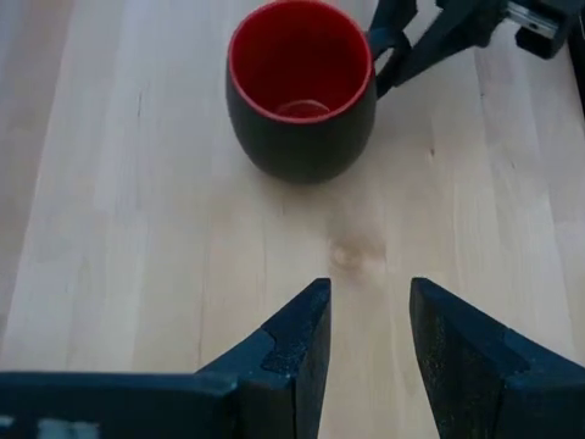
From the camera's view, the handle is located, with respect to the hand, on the right.
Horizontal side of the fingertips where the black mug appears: left
